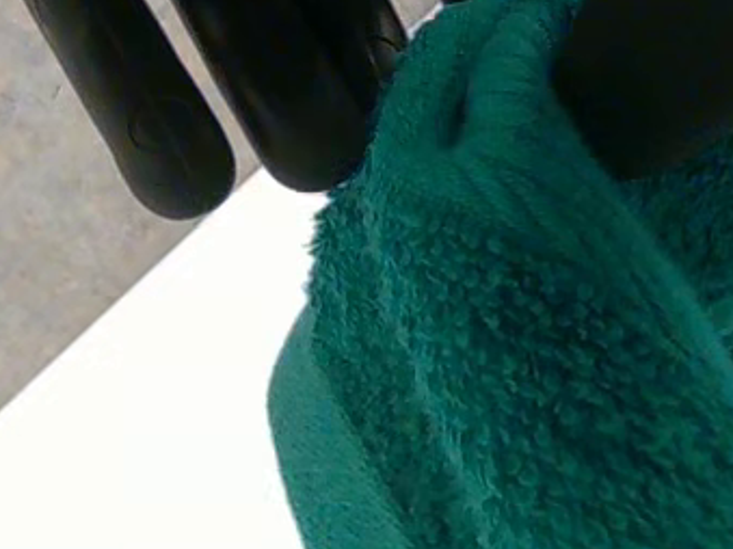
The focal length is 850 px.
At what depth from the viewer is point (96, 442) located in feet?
1.783

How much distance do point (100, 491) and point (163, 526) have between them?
8.1 centimetres

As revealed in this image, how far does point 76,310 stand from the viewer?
0.686 meters

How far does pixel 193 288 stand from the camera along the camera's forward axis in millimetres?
617

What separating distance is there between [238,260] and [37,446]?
0.184m

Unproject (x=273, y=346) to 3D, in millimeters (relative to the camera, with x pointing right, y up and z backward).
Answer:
(-52, -40, -486)

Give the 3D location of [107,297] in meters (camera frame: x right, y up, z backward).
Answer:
(-0.207, -0.017, -0.691)

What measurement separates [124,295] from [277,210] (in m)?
0.164

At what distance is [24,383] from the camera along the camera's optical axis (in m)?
0.689

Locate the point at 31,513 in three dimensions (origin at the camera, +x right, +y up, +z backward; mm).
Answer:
(-202, -143, -534)

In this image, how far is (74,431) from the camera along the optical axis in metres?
0.575

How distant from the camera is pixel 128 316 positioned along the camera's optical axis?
0.659 metres

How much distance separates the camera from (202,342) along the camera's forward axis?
54.6 cm

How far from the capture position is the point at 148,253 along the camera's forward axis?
0.693 metres

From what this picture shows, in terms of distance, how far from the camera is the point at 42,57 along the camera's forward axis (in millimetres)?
614

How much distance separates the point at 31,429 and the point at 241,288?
196 millimetres
